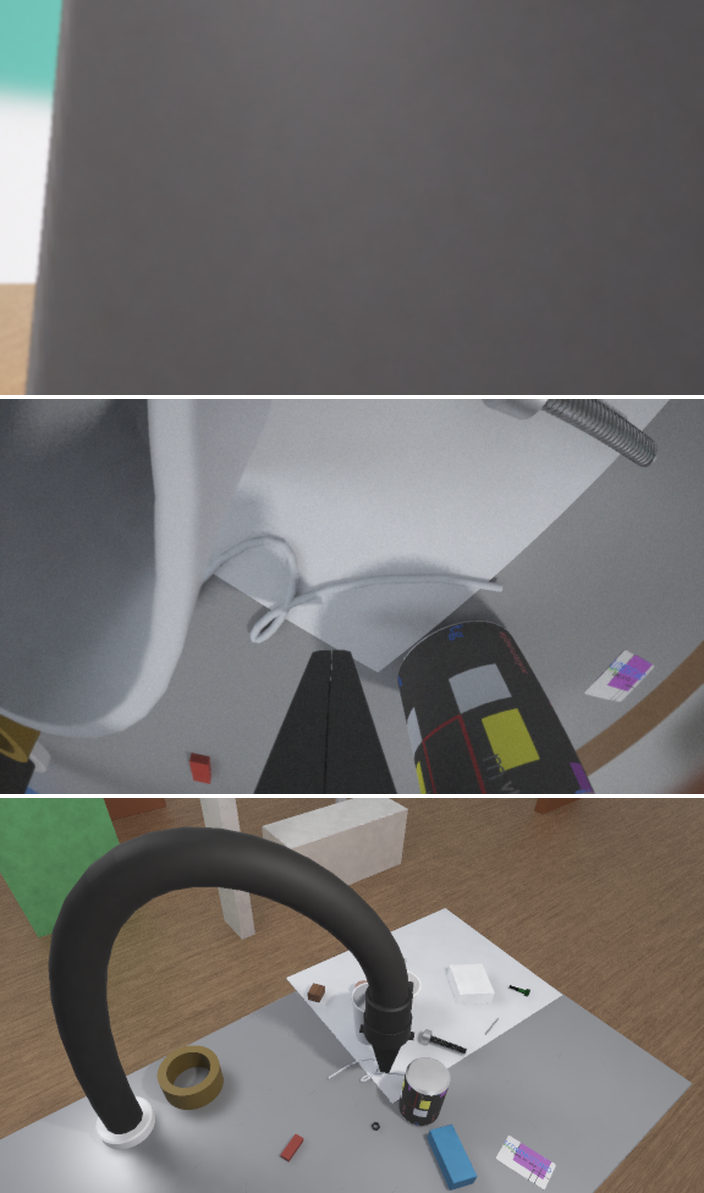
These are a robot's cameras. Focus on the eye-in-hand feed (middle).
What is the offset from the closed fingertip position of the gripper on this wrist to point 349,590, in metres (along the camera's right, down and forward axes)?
(0.007, -0.027, 0.015)

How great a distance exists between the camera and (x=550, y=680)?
0.718 feet

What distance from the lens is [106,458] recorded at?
0.280 feet

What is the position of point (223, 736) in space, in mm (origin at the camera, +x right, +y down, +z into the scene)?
(-97, 106, 228)

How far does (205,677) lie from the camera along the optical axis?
7.44 inches

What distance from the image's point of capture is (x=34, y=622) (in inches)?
1.88

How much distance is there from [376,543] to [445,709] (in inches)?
3.06

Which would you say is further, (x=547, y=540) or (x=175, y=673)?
(x=175, y=673)

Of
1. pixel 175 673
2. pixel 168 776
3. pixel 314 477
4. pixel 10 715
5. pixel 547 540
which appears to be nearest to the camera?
pixel 10 715

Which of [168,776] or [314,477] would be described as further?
[168,776]

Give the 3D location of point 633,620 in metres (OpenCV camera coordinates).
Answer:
(0.214, 0.018, 0.192)

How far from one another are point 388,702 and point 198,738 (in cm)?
15.1

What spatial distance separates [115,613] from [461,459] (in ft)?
0.42

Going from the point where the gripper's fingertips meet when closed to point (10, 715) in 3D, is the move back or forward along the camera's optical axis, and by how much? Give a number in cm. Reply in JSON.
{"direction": "back", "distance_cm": 10.8}

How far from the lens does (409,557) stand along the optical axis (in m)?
0.15

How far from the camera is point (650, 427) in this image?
0.11m

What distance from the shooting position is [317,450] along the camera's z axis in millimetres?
119

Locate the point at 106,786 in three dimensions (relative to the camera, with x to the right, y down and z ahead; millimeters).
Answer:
(-323, 251, 310)

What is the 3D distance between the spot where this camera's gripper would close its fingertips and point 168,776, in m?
0.28

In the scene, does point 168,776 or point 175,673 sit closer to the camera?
point 175,673

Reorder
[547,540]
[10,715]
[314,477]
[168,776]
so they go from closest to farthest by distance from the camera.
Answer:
[10,715] < [314,477] < [547,540] < [168,776]

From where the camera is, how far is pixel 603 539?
151 millimetres

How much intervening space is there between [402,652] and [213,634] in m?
0.10

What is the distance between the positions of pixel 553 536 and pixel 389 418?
103 mm

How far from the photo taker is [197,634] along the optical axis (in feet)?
0.56

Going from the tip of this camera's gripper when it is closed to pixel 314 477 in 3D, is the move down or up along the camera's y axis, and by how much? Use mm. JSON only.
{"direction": "up", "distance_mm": 71}

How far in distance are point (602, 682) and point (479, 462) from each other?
23.6 centimetres
